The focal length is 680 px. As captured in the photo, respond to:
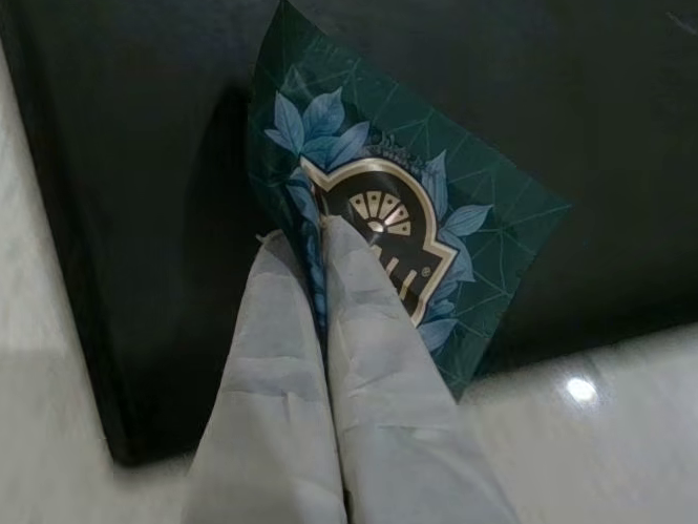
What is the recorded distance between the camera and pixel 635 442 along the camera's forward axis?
0.732 feet

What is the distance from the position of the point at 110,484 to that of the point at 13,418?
3.2 centimetres

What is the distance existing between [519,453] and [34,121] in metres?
0.164

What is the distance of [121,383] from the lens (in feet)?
0.560

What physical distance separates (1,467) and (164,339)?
5.6cm

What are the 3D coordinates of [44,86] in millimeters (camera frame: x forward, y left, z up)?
(154, 72, 42)

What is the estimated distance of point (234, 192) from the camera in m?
0.170

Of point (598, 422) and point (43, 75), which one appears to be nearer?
point (43, 75)

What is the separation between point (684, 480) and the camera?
0.754 ft

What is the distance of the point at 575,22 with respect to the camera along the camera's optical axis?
0.625ft

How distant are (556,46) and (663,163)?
0.048 meters

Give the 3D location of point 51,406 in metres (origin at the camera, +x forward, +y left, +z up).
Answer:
(0.169, 0.078, -0.038)

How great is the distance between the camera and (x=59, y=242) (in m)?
0.160

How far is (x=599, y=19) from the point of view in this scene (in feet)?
0.631

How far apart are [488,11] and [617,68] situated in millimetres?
41

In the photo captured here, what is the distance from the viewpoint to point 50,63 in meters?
0.154

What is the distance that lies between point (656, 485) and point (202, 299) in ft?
0.517

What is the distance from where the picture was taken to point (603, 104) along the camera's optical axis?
197 millimetres

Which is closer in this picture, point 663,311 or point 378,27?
point 378,27

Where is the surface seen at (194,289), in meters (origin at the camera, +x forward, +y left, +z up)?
(0.171, 0.040, -0.007)
